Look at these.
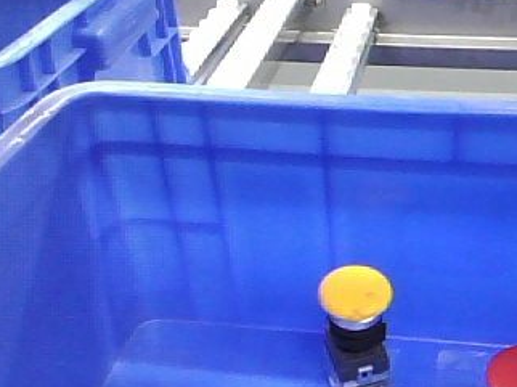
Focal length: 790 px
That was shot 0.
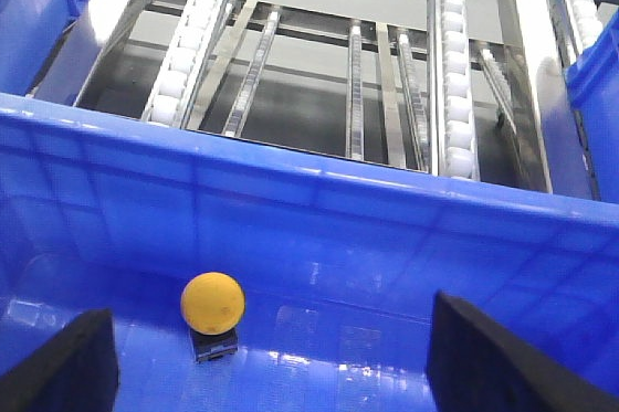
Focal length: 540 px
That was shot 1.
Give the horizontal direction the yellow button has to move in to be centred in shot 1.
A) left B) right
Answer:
B
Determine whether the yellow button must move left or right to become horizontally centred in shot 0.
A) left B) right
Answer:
A
